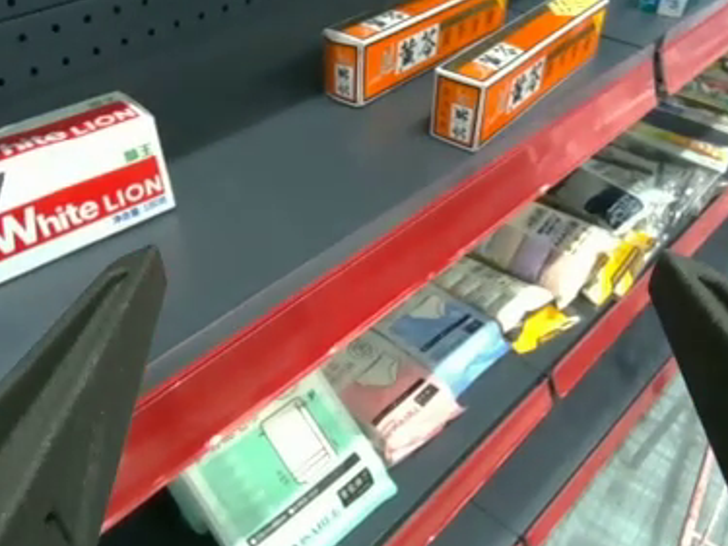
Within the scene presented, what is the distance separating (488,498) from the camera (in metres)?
1.089

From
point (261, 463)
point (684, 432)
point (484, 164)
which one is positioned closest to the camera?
point (484, 164)

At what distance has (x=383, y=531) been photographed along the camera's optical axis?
0.645 metres

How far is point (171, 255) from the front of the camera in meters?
0.324

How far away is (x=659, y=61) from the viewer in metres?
0.514

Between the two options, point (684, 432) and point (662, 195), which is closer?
point (662, 195)

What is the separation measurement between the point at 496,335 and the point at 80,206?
1.907 feet

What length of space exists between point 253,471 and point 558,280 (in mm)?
481

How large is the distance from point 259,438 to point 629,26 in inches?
19.70

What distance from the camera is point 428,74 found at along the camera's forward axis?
1.561 feet

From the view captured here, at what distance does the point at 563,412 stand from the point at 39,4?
1.074 metres

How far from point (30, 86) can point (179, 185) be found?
190 millimetres

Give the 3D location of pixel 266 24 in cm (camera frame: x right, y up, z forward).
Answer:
(-8.7, 22.4, 58.3)

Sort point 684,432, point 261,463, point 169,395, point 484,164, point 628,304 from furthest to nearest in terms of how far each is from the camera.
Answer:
point 684,432 → point 628,304 → point 261,463 → point 484,164 → point 169,395

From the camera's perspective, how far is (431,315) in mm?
814

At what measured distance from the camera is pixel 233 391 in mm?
284

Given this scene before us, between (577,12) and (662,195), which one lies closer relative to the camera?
(577,12)

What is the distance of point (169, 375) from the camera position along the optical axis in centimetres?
26.5

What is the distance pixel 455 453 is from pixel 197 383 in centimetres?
50.3

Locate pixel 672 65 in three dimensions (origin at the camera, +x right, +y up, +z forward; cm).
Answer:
(25.5, 17.1, 53.0)

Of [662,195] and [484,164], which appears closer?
[484,164]

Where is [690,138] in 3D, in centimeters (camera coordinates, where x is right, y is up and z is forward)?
(59.0, 24.0, 115.4)

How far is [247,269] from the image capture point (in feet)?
1.022
